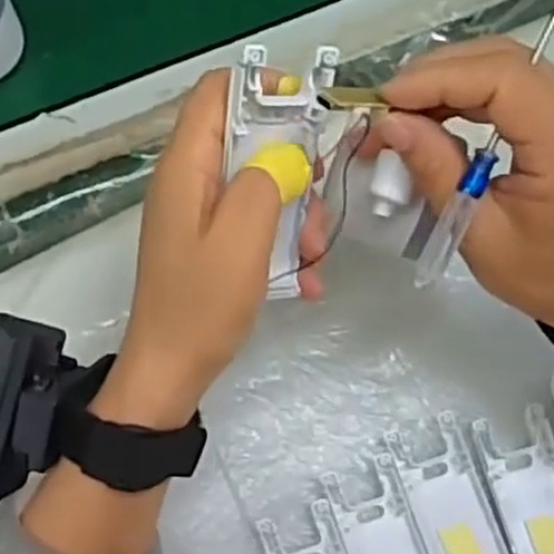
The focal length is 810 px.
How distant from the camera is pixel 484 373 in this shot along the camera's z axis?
17.36 inches

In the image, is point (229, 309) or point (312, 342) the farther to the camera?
point (312, 342)

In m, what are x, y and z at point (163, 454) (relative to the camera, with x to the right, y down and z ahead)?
(-0.044, 0.069, 0.308)

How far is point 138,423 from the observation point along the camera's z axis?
0.299 metres

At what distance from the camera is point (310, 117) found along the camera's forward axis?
320mm

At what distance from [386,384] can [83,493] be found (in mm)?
178

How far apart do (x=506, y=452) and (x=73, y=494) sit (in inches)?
9.07

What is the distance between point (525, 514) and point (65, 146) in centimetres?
32.9

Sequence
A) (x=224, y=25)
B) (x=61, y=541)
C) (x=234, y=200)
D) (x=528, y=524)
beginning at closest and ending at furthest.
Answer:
(x=234, y=200)
(x=61, y=541)
(x=528, y=524)
(x=224, y=25)

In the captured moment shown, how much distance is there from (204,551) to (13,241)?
20.3cm

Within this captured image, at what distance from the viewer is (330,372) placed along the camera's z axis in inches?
17.03

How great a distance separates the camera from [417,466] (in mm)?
418

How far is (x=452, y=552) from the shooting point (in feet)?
1.340

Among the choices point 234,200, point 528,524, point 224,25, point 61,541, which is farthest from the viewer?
point 224,25

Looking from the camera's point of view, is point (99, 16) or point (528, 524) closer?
point (528, 524)

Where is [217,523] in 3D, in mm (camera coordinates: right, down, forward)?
(-31, 130, 416)

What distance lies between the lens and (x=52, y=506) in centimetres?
32.0

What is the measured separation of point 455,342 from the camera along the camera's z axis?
45.2cm

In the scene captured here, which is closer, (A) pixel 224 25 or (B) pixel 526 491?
(B) pixel 526 491

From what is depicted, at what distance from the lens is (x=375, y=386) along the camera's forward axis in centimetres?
43.2

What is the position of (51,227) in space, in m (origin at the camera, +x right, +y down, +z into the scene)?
(-0.129, -0.028, 0.461)

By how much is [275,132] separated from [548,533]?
252 mm

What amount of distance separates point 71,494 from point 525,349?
0.836ft
